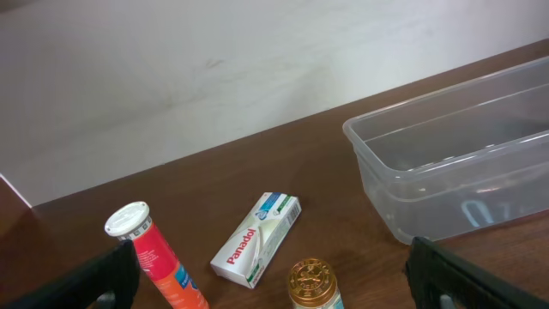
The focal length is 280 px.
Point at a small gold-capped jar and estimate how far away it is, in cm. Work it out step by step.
Pixel: (313, 288)
Edges: (288, 283), (336, 283)
Apparent size = 336 - 288 = 48 px
Actual size: about 3.7 cm
Depth = focal length * actual size / apparent size = 280 * 3.7 / 48 = 21.6 cm
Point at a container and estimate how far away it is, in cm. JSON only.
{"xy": [452, 146], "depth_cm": 35.6}
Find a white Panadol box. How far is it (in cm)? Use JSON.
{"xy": [241, 261], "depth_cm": 28.7}
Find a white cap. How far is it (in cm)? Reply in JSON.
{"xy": [126, 219], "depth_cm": 20.1}
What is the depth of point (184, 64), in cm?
54.2
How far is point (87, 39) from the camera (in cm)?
50.1
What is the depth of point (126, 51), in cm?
51.8
